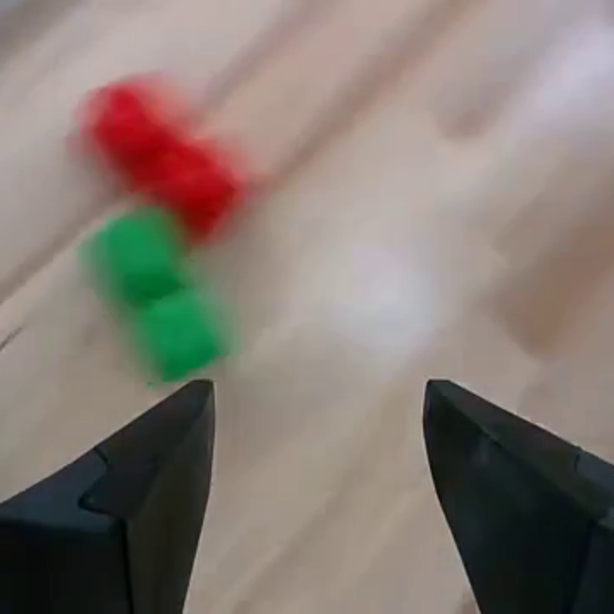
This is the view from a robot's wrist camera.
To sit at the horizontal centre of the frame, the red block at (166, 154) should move right.
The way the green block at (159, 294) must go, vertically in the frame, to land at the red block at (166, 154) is up.
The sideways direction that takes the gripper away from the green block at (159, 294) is right.
